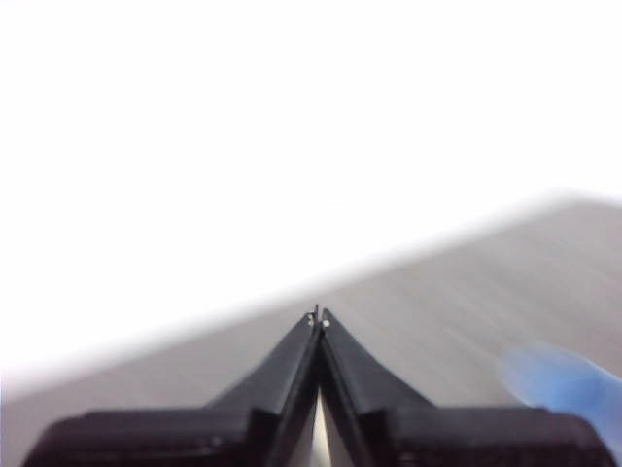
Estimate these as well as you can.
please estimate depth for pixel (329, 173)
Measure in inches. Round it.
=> Around 31 in
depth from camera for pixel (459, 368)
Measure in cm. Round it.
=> Around 56 cm
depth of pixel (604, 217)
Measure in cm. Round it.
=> Around 92 cm
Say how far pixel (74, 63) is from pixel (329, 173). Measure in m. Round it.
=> Around 0.42 m
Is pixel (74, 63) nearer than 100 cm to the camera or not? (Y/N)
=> Y
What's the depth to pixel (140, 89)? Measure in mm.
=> Around 629 mm
